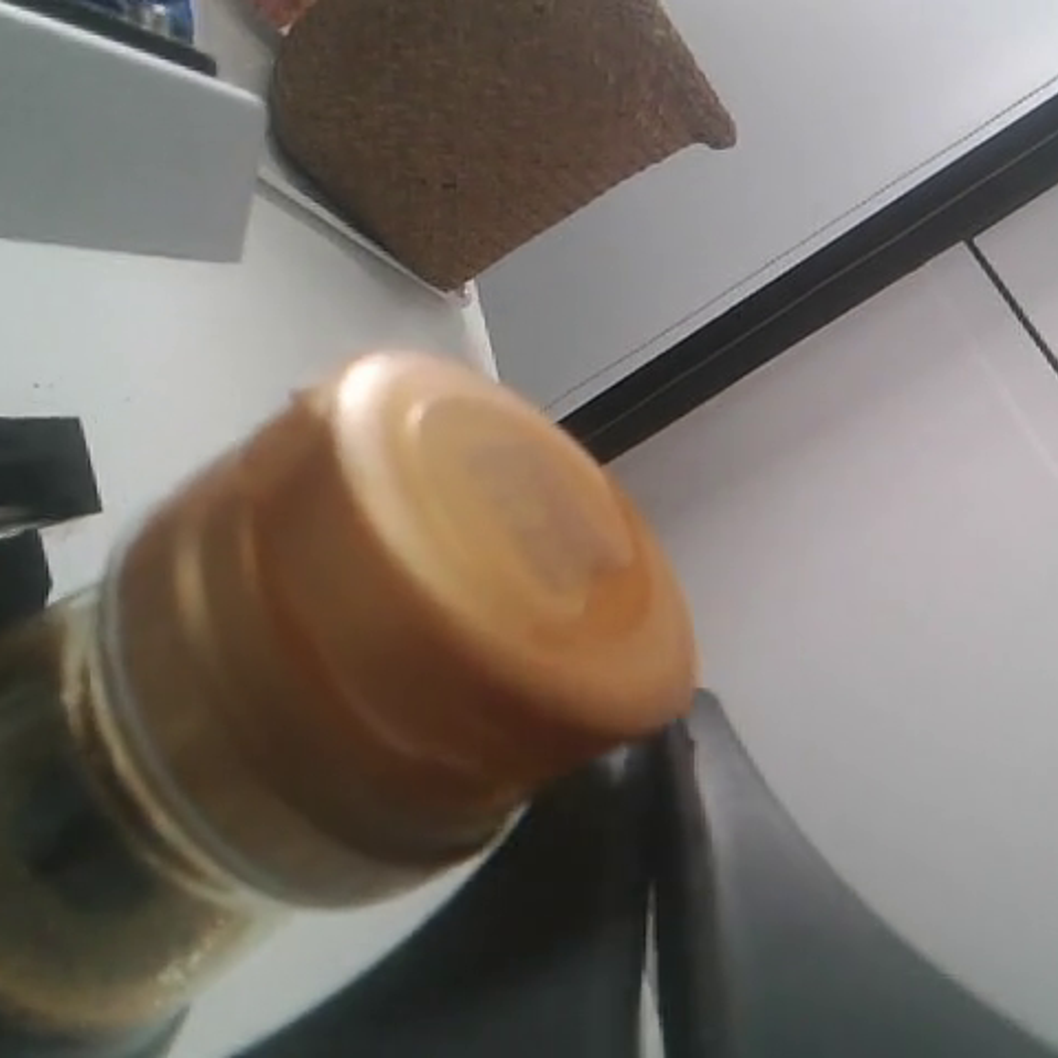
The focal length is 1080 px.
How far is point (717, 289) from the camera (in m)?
1.214
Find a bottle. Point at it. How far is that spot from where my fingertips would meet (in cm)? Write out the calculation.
Where the fingertips would meet: pixel (650, 771), depth: about 12.0 cm
Bottle: pixel (402, 611), depth: about 7.5 cm
Ahead = object depth - fingertip depth = 7.5 - 12.0 = -4.5 cm
Right of the fingertips: about -1.7 cm
Down from the fingertips: about -2.3 cm
Distance = sqrt(ahead^2 + right^2 + down^2) = sqrt((-4.5)^2 + (-1.7)^2 + (-2.3)^2) = 5.3 cm
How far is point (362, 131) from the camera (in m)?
0.680
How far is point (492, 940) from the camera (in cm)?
7.0
